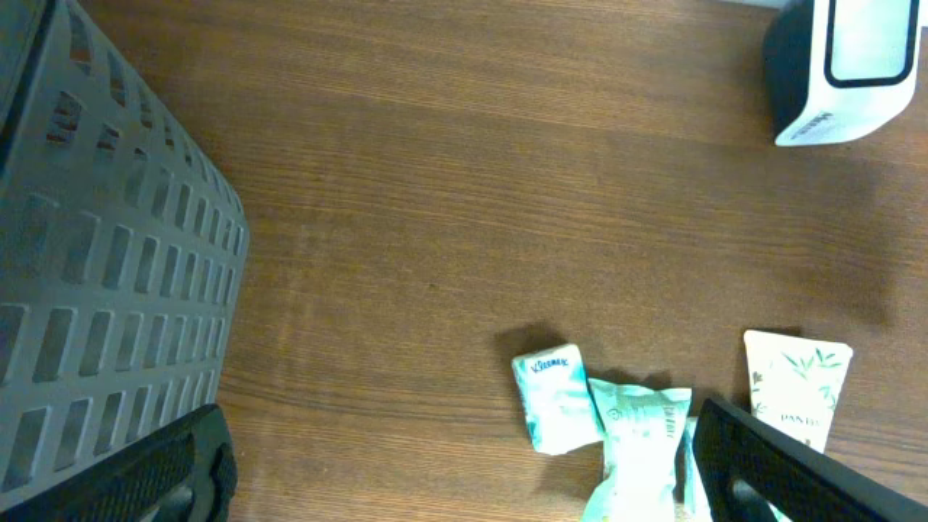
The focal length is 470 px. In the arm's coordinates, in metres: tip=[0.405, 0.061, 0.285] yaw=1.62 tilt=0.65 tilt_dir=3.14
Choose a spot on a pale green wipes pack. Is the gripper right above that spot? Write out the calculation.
Pale green wipes pack: at (643, 413)
Spot straight below the gripper: (449, 372)
Gap right in the image ≈ 0.146 m
Gap up in the image ≈ -0.028 m
Image right, in the arm's axes = (cos(yaw), sin(yaw)) = (cos(1.62), sin(1.62)) = (-0.049, 0.999)
Image up, in the arm's axes = (-sin(yaw), cos(yaw)) = (-0.999, -0.049)
Move = gap right × image right + gap up × image up = 0.146 × (-0.049, 0.999) + (-0.028) × (-0.999, -0.049) = (0.021, 0.147) m
New position = tip + move = (0.405, 0.061) + (0.021, 0.147) = (0.426, 0.208) m
Distance to move = √(0.021² + 0.147²) = 0.148 m
Lined up (within 0.02 m)? 0.148 ≥ 0.02, so no
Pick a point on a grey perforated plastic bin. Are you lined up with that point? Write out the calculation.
Grey perforated plastic bin: at (123, 229)
Spot straight below the gripper: (449, 372)
Gap right in the image ≈ -0.147 m
Gap up in the image ≈ 0.067 m
Image right, in the arm's axes = (cos(yaw), sin(yaw)) = (cos(1.62), sin(1.62)) = (-0.049, 0.999)
Image up, in the arm's axes = (-sin(yaw), cos(yaw)) = (-0.999, -0.049)
Move = gap right × image right + gap up × image up = -0.147 × (-0.049, 0.999) + 0.067 × (-0.999, -0.049) = (-0.060, -0.150) m
New position = tip + move = (0.405, 0.061) + (-0.060, -0.150) = (0.345, -0.089) m
Distance to move = √((-0.060)² + (-0.150)²) = 0.162 m
Lined up (within 0.02 m)? 0.162 ≥ 0.02, so no
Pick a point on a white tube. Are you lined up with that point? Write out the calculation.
White tube: at (798, 367)
Spot straight below the gripper: (449, 372)
Gap right in the image ≈ 0.288 m
Gap up in the image ≈ 0.006 m
Image right, in the arm's axes = (cos(yaw), sin(yaw)) = (cos(1.62), sin(1.62)) = (-0.049, 0.999)
Image up, in the arm's axes = (-sin(yaw), cos(yaw)) = (-0.999, -0.049)
Move = gap right × image right + gap up × image up = 0.288 × (-0.049, 0.999) + 0.006 × (-0.999, -0.049) = (-0.020, 0.287) m
New position = tip + move = (0.405, 0.061) + (-0.020, 0.287) = (0.385, 0.348) m
Distance to move = √((-0.020)² + 0.287²) = 0.288 m
Lined up (within 0.02 m)? 0.288 ≥ 0.02, so no
